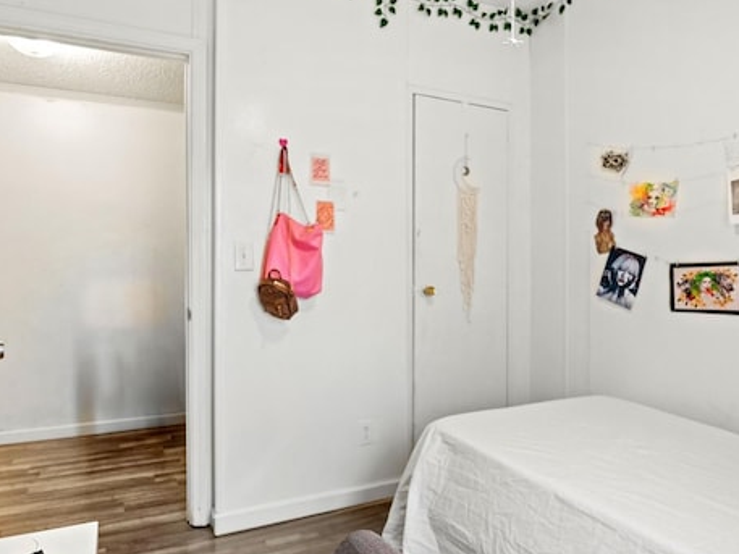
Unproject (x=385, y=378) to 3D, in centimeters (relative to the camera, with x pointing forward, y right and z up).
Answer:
(270, 8, -51)

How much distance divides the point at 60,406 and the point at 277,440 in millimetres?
2024

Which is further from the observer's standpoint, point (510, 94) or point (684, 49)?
point (510, 94)

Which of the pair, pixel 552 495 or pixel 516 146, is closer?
pixel 552 495

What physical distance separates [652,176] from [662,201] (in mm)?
121

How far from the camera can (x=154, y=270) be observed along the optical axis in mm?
3911

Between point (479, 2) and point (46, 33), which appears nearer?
point (46, 33)

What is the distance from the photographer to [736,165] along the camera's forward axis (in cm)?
206

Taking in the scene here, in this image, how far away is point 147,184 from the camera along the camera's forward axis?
387 cm

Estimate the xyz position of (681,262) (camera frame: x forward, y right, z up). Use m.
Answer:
(2.26, 1.29, 0.06)

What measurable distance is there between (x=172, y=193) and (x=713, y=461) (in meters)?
3.61

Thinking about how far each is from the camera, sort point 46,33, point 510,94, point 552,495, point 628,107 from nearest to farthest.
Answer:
point 552,495 < point 46,33 < point 628,107 < point 510,94

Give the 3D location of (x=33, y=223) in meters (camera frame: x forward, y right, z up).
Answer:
(3.53, -2.25, 0.36)

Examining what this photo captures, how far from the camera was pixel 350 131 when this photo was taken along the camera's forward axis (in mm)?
2577

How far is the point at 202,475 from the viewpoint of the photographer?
94.1 inches

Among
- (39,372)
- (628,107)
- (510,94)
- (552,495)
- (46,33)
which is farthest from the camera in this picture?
(39,372)

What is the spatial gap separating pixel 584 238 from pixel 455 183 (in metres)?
0.71

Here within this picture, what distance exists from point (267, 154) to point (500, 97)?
138 centimetres

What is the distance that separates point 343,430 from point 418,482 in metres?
0.80

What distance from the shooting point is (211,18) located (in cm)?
232

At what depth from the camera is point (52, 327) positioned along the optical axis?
3614 mm

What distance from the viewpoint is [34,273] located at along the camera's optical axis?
3.55m

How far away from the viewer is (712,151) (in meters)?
2.14
